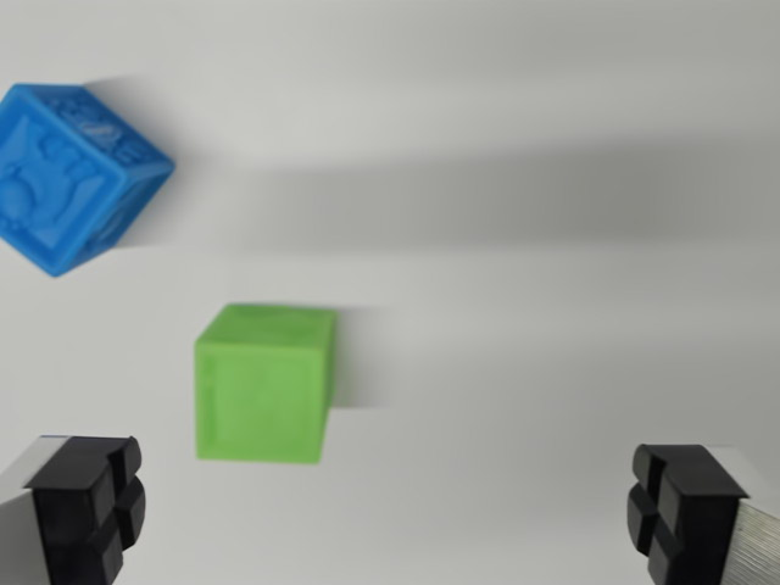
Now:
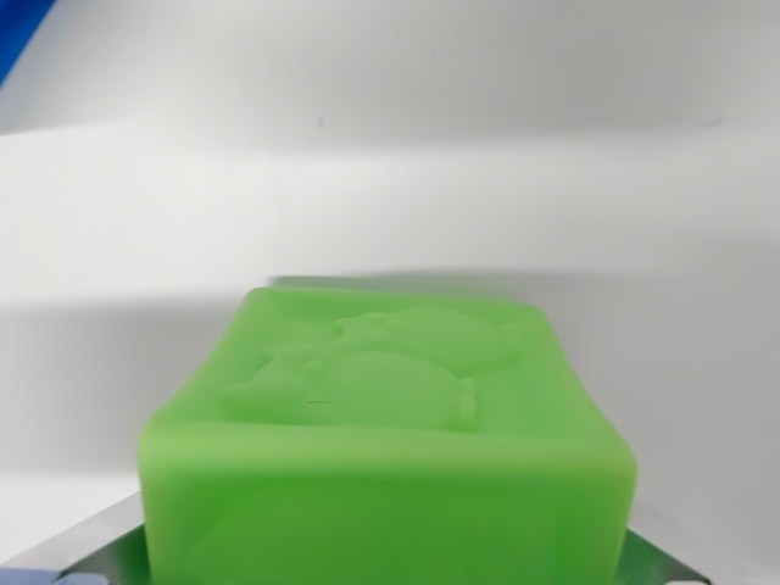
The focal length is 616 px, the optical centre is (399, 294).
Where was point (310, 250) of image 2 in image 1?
[245, 291]
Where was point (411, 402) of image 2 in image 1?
[266, 340]
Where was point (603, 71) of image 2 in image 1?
[350, 228]
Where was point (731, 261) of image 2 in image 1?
[406, 295]
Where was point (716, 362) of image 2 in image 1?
[405, 334]
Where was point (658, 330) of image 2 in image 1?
[382, 322]
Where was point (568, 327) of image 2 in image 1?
[347, 320]
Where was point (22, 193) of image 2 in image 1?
[135, 269]
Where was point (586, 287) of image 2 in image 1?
[352, 305]
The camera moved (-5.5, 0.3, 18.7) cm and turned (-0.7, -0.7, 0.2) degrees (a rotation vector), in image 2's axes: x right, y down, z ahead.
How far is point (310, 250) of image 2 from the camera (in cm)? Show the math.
Same point in image 1: (245, 291)
Lens distortion: small
Without the rotation = (245, 291) rotated by (0.7, 0.7, -0.2) degrees = (253, 284)
Disparity in x = 253 - 310 = -57 px
Pixels from centre = 253 - 399 = -146 px
Depth = (focal length * move right - pixels from centre * move ahead) / disparity = (616 * (-5.5) - (-146) * 18.7) / (-57) = (-3388 - (-2730.2)) / (-57) = -657.8 / (-57) = 11.5 cm
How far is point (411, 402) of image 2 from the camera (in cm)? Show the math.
Same point in image 1: (266, 340)
Lens distortion: small
Without the rotation = (266, 340) rotated by (0.7, 0.7, -0.2) degrees = (274, 333)
Disparity in x = 274 - 411 = -137 px
Pixels from centre = 274 - 399 = -125 px
Depth = (focal length * move right - pixels from centre * move ahead) / disparity = (616 * (-5.5) - (-125) * 18.7) / (-137) = (-3388 - (-2337.5)) / (-137) = -1050.5 / (-137) = 7.7 cm
